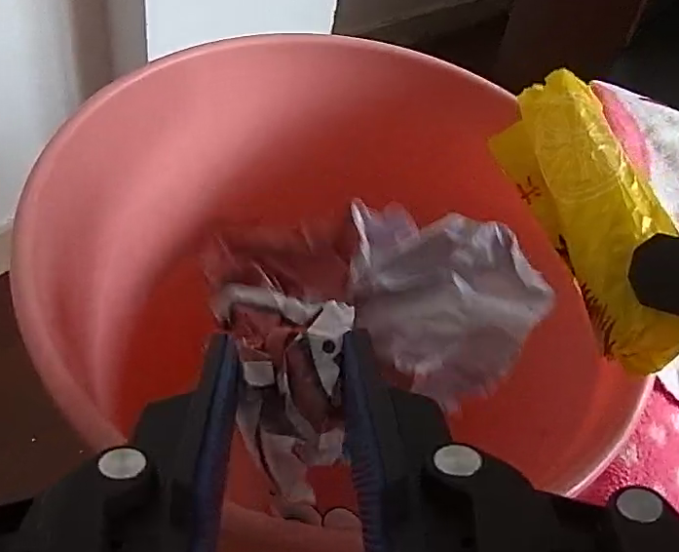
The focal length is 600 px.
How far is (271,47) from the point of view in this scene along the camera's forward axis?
0.256m

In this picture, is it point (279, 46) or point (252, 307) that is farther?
point (279, 46)

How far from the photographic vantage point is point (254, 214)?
32.6cm

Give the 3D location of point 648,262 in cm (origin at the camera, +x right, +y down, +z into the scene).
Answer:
(8.0, -0.1, 14.1)

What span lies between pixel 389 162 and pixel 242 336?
0.597ft

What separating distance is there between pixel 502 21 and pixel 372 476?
1.603 meters

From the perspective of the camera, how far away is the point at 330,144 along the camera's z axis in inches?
11.81

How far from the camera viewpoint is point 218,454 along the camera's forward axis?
90 millimetres

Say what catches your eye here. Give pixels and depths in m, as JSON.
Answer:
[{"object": "pink bin", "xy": [101, 220], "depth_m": 0.233}]

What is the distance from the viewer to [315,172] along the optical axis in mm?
312

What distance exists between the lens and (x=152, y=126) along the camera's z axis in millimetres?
242

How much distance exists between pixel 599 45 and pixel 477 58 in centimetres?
62.1

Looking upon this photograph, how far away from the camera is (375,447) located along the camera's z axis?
89mm

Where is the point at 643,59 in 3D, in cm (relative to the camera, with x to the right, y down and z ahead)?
(42.2, -28.0, 70.7)

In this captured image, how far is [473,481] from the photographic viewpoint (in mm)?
77

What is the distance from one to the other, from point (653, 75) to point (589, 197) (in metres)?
0.682

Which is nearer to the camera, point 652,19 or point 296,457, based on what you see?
point 296,457

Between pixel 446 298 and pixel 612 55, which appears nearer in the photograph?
pixel 446 298
